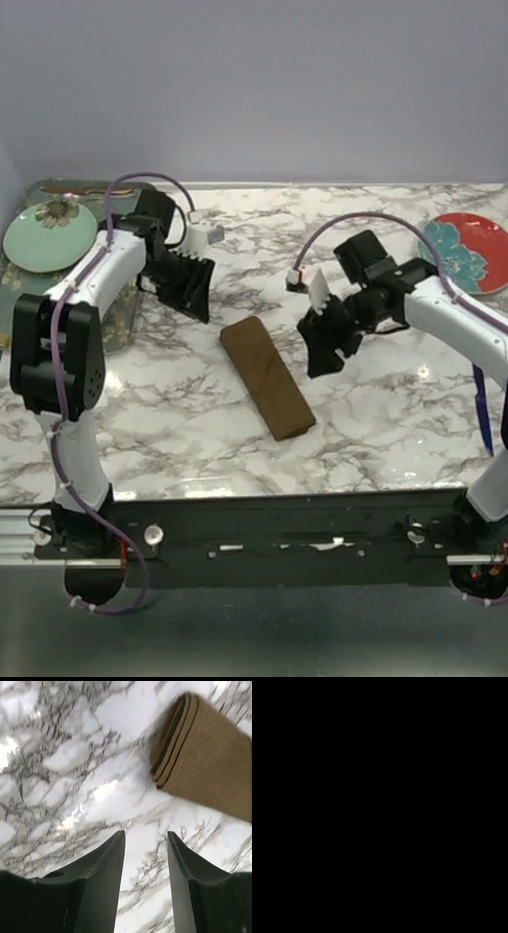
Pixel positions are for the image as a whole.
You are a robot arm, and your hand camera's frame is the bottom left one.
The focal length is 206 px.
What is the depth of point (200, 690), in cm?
19.6
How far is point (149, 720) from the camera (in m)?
0.189
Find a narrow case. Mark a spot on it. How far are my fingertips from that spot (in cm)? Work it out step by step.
Where the fingertips would meet: at (145, 835), depth ≈ 14.9 cm
Narrow case: at (226, 781), depth ≈ 22.0 cm
Ahead = object depth - fingertip depth = 22.0 - 14.9 = 7.1 cm
Right of the fingertips ≈ 8.4 cm
Down from the fingertips ≈ -4.9 cm
Distance = sqrt(ahead^2 + right^2 + down^2) = sqrt(7.1^2 + 8.4^2 + (-4.9)^2) = 12.0 cm
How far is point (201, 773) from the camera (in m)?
0.204
